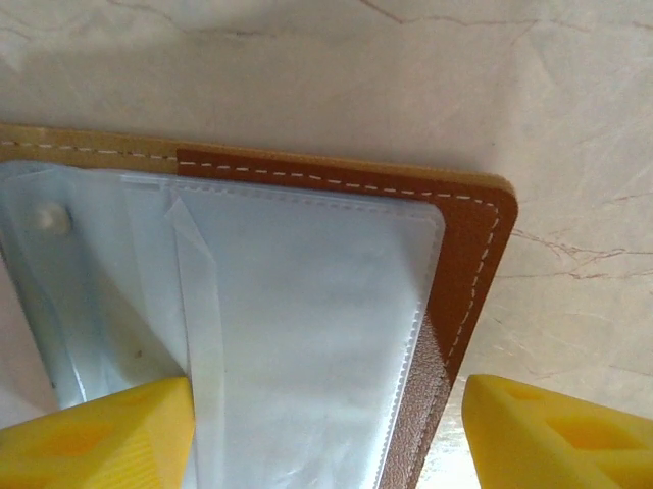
Input: Please report the distance between the fingertips and the small snap stud at (49,217).
Output: 68 millimeters
Input: how far is the card holder at (471,255) off the gripper centerline, left or right?
Output: 27 millimeters to the right
Input: To point directly at the card holder at (471,255), which way does the arm need to shift in the wrist camera view, upward or downward?
Output: up
